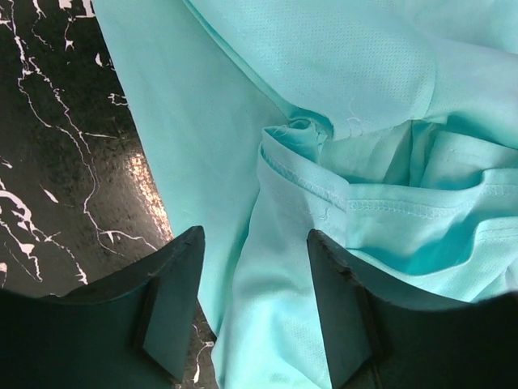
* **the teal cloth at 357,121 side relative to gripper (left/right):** Right.
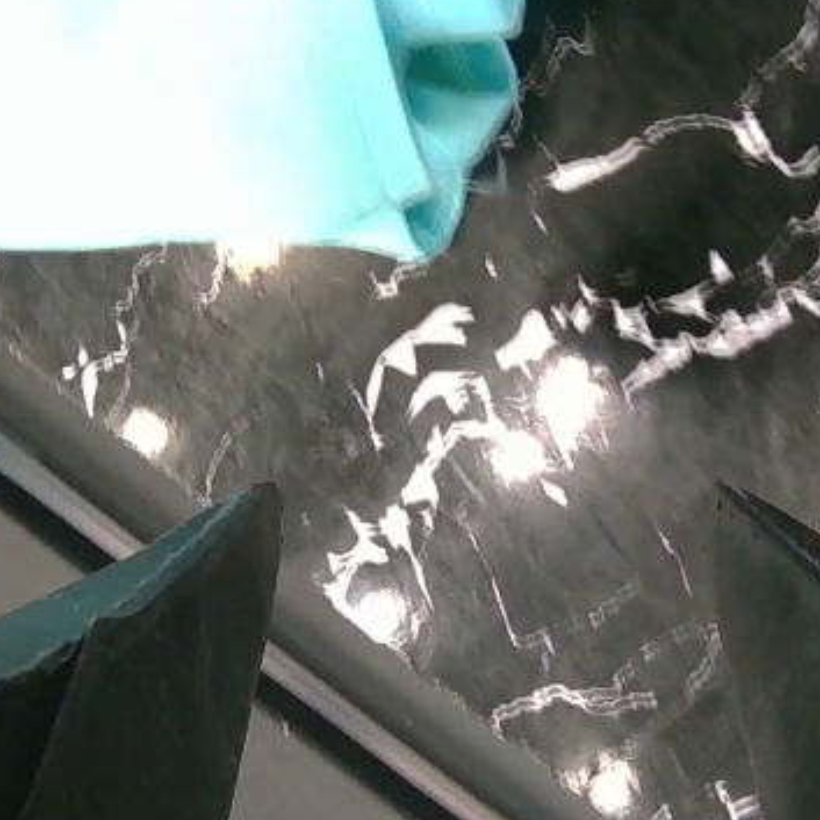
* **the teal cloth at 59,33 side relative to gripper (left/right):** Left.
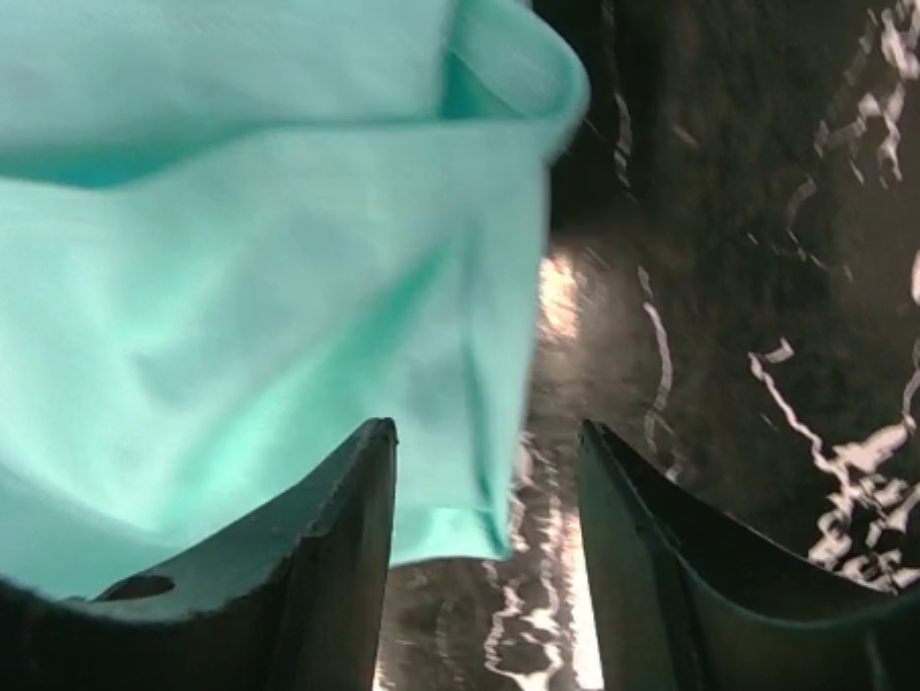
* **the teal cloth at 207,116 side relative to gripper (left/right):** Left.
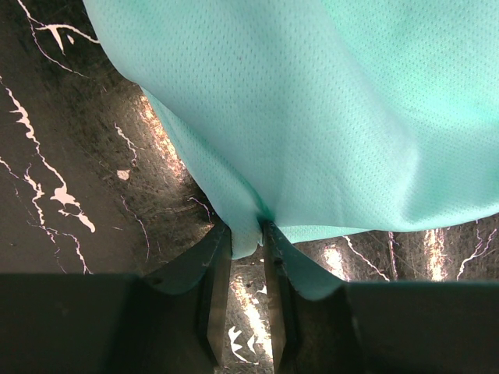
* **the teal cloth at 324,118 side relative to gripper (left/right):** Right.
